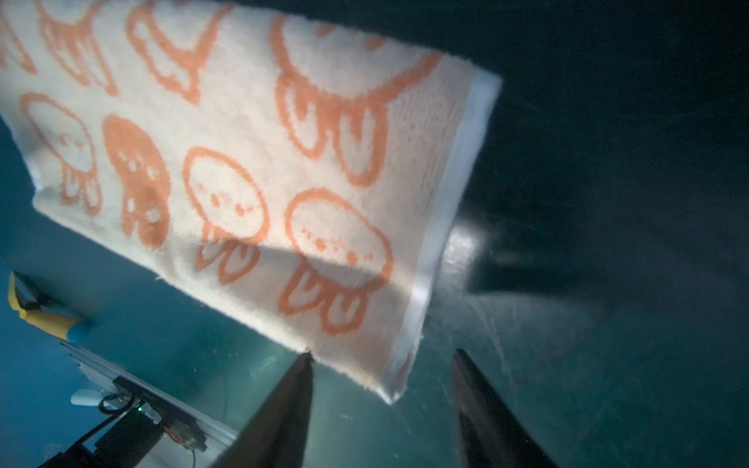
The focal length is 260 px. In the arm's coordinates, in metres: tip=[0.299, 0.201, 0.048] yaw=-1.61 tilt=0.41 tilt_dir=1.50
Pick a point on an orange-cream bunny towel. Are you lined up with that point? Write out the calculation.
Orange-cream bunny towel: at (256, 148)
Going straight down, the gripper lands at: (402, 301)
Offset right in the image ≈ -0.051 m
Offset up in the image ≈ 0.067 m
Image right, in the arm's axes = (cos(yaw), sin(yaw)) = (cos(-1.61), sin(-1.61)) = (-0.039, -0.999)
Image up, in the arm's axes = (-sin(yaw), cos(yaw)) = (0.999, -0.039)
Move = offset right × image right + offset up × image up = -0.051 × (-0.039, -0.999) + 0.067 × (0.999, -0.039) = (0.069, 0.048) m
Target = tip + move = (0.299, 0.201) + (0.069, 0.048) = (0.368, 0.249) m
Distance to move = √(0.069² + 0.048²) = 0.084 m
Lined up (within 0.02 m)? 0.084 ≥ 0.02, so no
